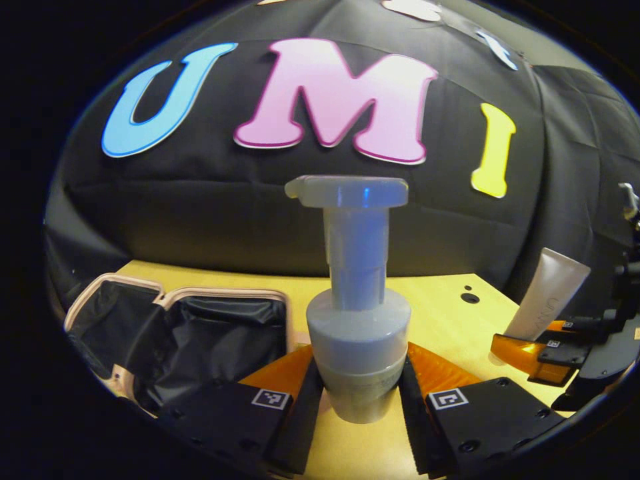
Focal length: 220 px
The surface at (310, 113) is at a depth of 31.0 centimeters.
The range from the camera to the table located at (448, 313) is 38.4 centimeters.
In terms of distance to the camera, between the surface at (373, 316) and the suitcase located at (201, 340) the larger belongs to the suitcase located at (201, 340).
